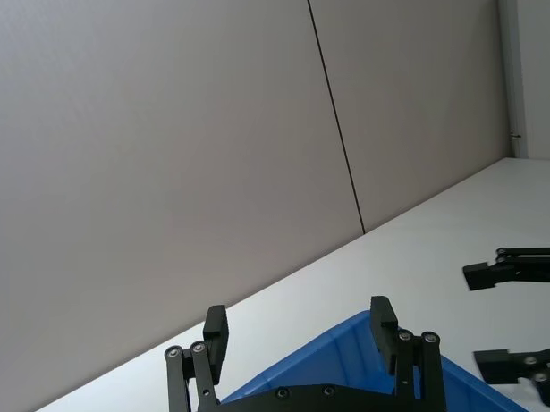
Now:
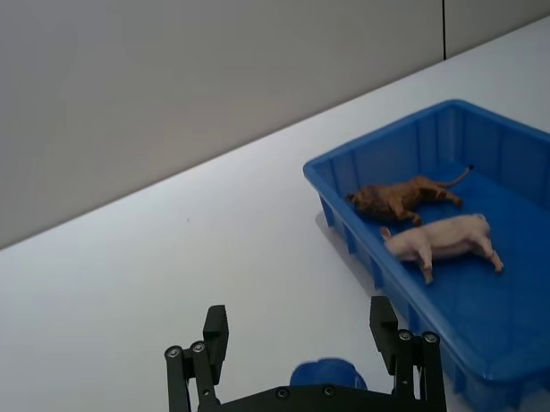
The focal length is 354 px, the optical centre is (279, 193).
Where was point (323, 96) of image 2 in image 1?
[250, 281]
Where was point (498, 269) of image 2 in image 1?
out of view
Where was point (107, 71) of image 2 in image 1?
[3, 287]
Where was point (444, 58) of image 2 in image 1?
[364, 232]
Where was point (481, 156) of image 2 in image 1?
hidden
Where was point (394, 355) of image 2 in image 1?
on the gripper
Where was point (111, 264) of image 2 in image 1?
out of view
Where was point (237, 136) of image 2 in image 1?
[158, 334]
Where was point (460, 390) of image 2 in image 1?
out of view
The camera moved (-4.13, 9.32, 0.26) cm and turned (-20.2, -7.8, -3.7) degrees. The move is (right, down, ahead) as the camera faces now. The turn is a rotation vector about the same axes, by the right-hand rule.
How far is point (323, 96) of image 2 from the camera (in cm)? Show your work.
Same point in image 1: (250, 281)
Lens distortion: small
With the camera's turn undone = (250, 281) rotated by (20.2, 7.8, 3.7) degrees = (297, 154)
Disparity in y = 154 - 96 = 58 px
Pixels from centre = 154 - 193 = -39 px
Depth = (focal length × move down - pixels from centre × move ahead) / disparity = (354 × 9.32 - (-39) × 0.26) / 58 = (3299.28 - (-10.14)) / 58 = 3309.42 / 58 = 57.1 cm
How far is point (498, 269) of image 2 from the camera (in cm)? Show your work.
Same point in image 1: out of view, so can't triangulate
Estimated depth ≈ 26.2 cm
